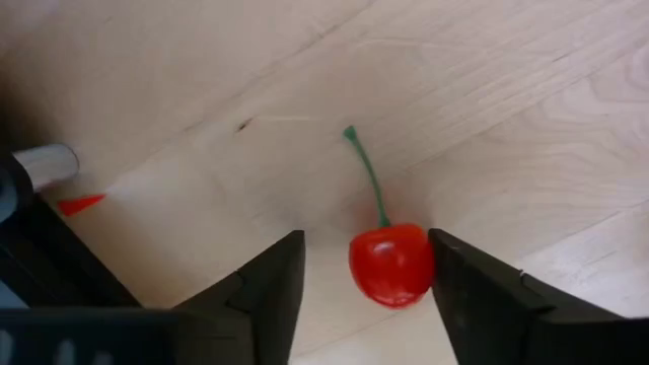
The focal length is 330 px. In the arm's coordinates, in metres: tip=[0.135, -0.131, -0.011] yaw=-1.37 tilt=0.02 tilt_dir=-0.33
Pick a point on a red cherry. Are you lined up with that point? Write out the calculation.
Red cherry: at (391, 265)
Spot straight below the gripper: (357, 243)
Offset right in the picture ≈ 0.009 m
Offset up in the picture ≈ 0.000 m
Picture right, in the arm's axes = (cos(yaw), sin(yaw)) = (cos(-1.37), sin(-1.37)) = (0.199, -0.980)
Picture up, in the arm's axes = (-sin(yaw), cos(yaw)) = (0.980, 0.199)
Move = offset right * picture right + offset up * picture up = 0.009 * (0.199, -0.980) + 0.000 * (0.980, 0.199) = (0.002, -0.009) m
Goal = tip + move = (0.135, -0.131) + (0.002, -0.009) = (0.137, -0.140) m
Length of the move = sqrt(0.002^2 + (-0.009)^2) = 0.009 m
Lined up (within 0.02 m)? 0.009 < 0.02, so yes
